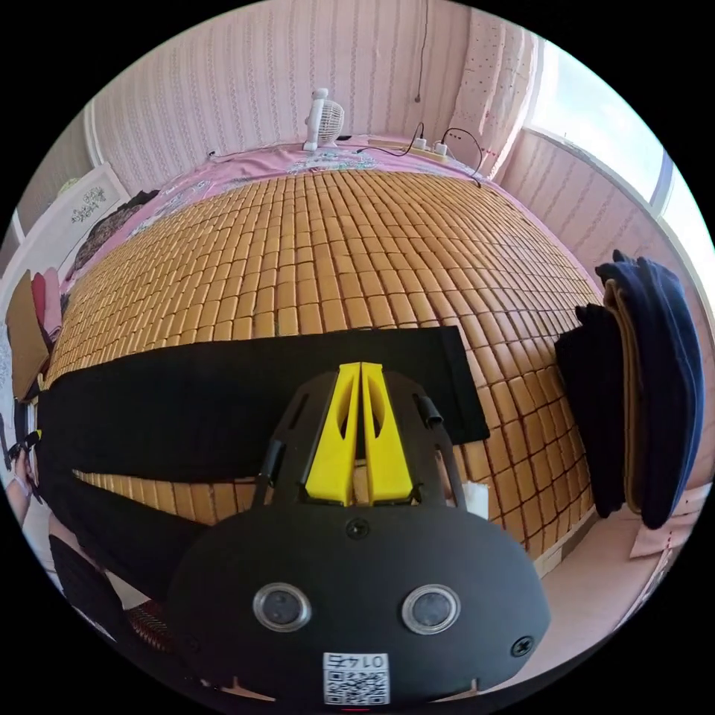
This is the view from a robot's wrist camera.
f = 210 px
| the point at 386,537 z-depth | 0.041 m |
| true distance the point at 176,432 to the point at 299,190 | 0.491 m |
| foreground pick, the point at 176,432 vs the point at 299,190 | the point at 176,432 |
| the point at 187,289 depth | 0.222 m |
